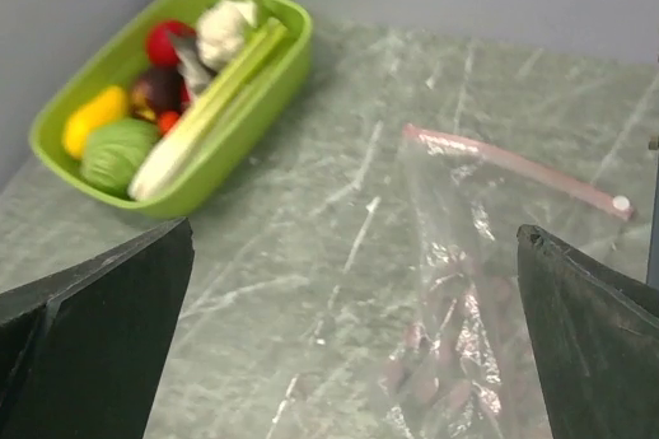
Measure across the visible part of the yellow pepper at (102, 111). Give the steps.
True size ≈ 10.9 cm
Edge pixels: (64, 147), (125, 91)
Size in the image = √((125 - 64)² + (147 - 91)²) = 83 px
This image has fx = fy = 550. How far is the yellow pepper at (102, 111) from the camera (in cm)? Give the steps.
Depth = focal length × true size / size in the image = 550 × 10.9 / 83 = 72.2 cm
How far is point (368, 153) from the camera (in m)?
0.686
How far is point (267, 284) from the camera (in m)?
0.614
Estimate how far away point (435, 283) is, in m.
0.577
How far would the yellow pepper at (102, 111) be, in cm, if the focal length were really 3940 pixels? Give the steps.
Depth = focal length × true size / size in the image = 3940 × 10.9 / 83 = 517.4 cm
